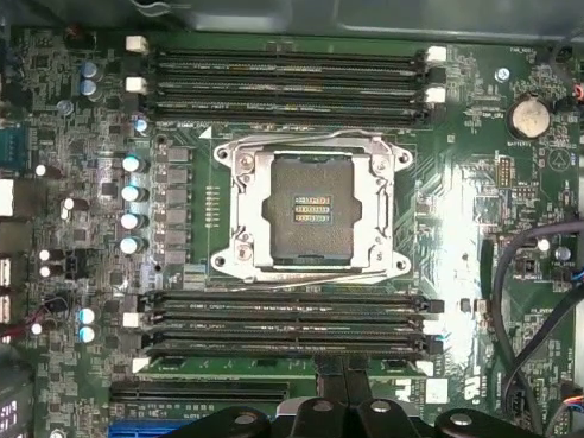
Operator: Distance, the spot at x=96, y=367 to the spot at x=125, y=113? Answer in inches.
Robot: About 5.3 inches.
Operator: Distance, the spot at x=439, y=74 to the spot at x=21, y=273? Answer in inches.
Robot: About 9.2 inches.
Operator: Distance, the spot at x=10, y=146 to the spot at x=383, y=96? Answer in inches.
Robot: About 7.6 inches.
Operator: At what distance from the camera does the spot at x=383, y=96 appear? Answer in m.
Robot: About 0.242 meters.
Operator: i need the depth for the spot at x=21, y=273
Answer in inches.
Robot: About 9.6 inches.
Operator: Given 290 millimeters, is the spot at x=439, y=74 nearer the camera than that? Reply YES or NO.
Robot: YES.
